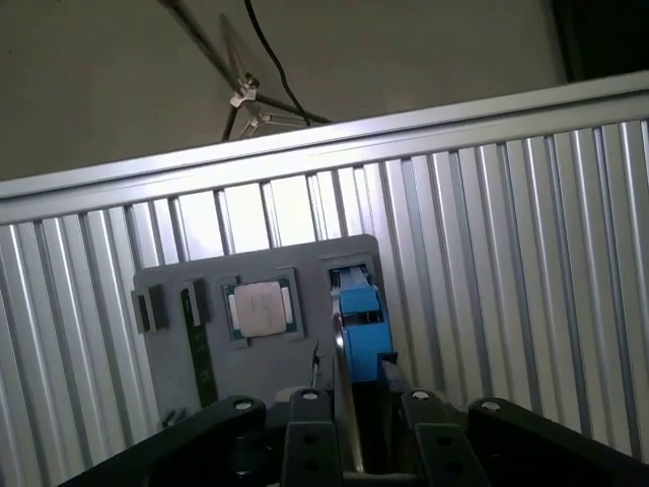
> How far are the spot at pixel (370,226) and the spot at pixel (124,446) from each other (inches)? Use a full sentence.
As the crow flies, the spot at pixel (370,226) to the spot at pixel (124,446) is 11.2 in.
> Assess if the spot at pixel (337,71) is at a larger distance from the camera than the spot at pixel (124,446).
Yes
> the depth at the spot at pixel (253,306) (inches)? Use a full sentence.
The photo places the spot at pixel (253,306) at a depth of 12.5 in.
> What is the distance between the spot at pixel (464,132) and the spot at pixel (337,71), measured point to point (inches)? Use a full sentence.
The vector from the spot at pixel (464,132) to the spot at pixel (337,71) has a length of 34.3 in.
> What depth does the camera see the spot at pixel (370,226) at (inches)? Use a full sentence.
The camera sees the spot at pixel (370,226) at a depth of 13.2 in.
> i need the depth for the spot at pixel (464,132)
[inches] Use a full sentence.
The camera depth at the spot at pixel (464,132) is 13.0 in.
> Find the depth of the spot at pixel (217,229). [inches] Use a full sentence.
Relative to the camera, the spot at pixel (217,229) sits at a depth of 13.2 in.
